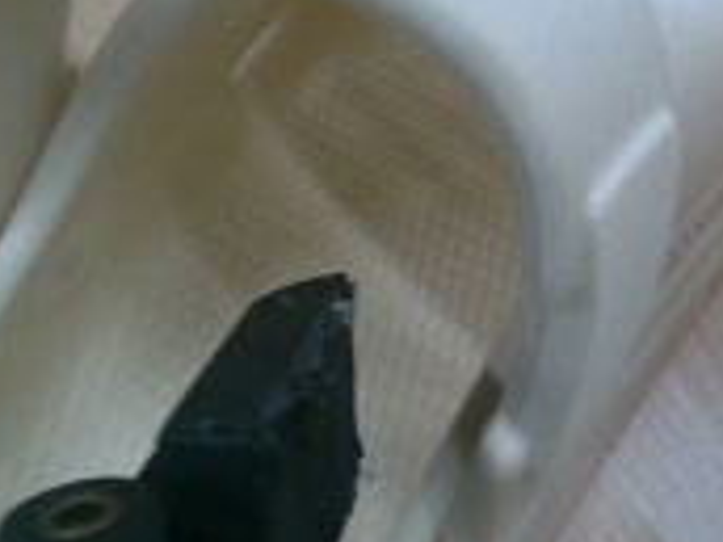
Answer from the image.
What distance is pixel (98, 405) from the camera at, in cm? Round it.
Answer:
18
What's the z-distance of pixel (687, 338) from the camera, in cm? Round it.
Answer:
17
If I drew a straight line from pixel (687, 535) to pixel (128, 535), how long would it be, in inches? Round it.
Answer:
5
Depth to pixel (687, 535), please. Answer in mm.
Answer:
157
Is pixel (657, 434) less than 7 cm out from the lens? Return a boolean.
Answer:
False
